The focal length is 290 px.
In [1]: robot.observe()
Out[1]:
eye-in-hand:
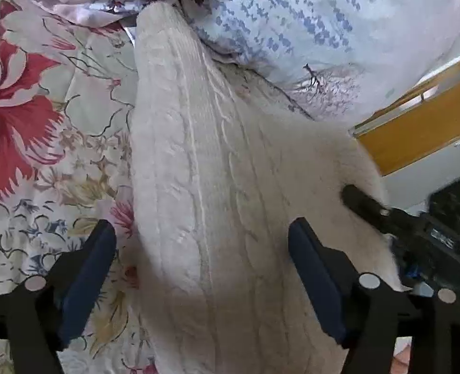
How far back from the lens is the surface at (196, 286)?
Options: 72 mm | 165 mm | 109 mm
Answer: 109 mm
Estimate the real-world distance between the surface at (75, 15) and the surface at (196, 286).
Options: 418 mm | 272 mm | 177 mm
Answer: 177 mm
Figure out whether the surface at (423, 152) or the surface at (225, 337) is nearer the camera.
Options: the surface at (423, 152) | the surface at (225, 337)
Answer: the surface at (225, 337)
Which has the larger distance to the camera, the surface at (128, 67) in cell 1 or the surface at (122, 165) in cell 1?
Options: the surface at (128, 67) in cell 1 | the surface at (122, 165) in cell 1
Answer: the surface at (128, 67) in cell 1
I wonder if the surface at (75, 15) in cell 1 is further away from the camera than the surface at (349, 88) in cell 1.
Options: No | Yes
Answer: No
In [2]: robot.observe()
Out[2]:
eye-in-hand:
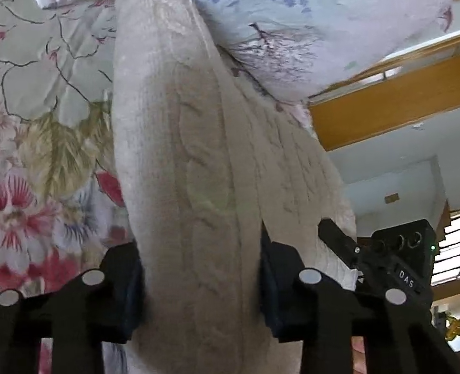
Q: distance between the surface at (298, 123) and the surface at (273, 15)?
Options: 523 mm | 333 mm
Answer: 333 mm
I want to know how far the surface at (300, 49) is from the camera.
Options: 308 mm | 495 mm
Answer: 308 mm
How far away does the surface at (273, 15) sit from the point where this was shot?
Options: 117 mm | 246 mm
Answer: 246 mm
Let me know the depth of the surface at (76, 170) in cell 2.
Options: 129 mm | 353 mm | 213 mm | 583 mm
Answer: 129 mm
